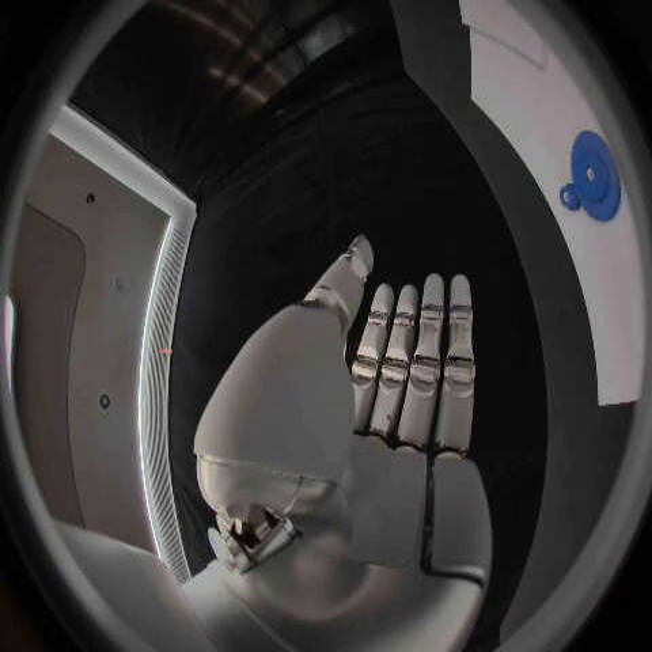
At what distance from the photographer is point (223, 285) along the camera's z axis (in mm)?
953

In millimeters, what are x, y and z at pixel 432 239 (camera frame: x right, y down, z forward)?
(318, -214, 485)

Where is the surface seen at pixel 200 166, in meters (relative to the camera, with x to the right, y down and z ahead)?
(-1.073, -1.084, 1.102)

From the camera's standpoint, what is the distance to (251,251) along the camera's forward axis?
86.7cm

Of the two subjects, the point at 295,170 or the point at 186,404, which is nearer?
the point at 295,170

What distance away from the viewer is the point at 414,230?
0.516 m

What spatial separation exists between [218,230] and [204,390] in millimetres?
869

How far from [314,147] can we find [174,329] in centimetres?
154.0

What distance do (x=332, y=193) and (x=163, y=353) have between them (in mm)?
1638

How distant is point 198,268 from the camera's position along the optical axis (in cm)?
116.8

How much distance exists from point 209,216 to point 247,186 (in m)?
0.499

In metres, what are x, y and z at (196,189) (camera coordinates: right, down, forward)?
(-1.236, -1.036, 1.285)

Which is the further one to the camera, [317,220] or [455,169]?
[317,220]

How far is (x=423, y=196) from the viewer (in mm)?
514

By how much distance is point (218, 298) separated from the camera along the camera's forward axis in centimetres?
96.8

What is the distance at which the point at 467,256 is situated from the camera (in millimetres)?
433

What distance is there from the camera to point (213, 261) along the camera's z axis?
3.470 ft

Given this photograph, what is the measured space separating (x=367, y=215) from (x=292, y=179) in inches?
18.39

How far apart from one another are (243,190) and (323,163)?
24.17 inches

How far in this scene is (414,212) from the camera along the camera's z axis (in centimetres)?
52.2

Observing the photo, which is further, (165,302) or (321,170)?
(165,302)

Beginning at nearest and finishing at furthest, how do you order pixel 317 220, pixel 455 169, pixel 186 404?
pixel 455 169 < pixel 317 220 < pixel 186 404

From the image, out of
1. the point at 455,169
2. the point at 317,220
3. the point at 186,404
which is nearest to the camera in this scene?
the point at 455,169
